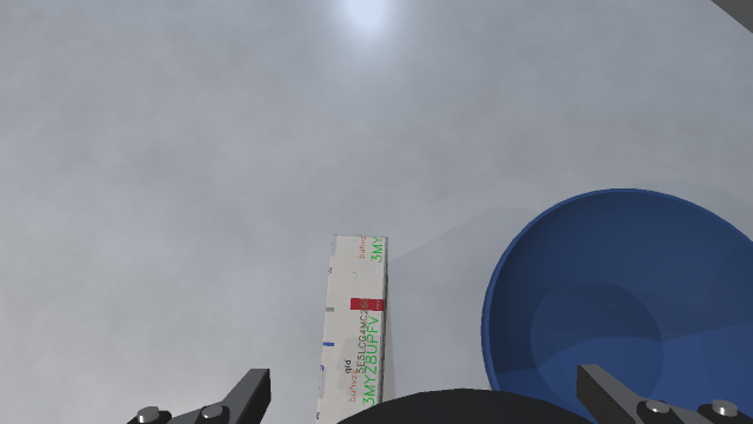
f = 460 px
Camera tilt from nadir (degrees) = 18 degrees
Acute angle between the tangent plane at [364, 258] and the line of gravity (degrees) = 90 degrees
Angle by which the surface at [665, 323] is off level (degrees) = 33 degrees
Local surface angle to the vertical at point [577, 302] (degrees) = 90 degrees
